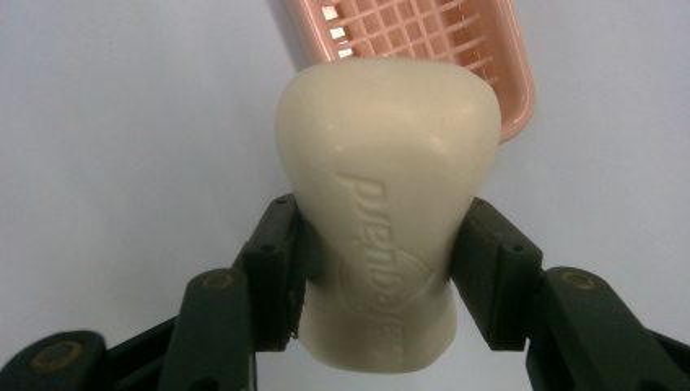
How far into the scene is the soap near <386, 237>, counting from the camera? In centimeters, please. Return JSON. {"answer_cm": 8.2}
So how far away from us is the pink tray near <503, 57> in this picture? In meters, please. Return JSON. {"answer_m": 0.160}
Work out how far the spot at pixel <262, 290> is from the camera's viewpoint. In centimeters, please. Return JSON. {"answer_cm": 7.2}
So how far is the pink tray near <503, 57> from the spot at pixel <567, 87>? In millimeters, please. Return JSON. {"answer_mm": 58}
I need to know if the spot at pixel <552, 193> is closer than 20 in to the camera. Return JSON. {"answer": true}
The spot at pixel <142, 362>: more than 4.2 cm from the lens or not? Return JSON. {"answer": true}
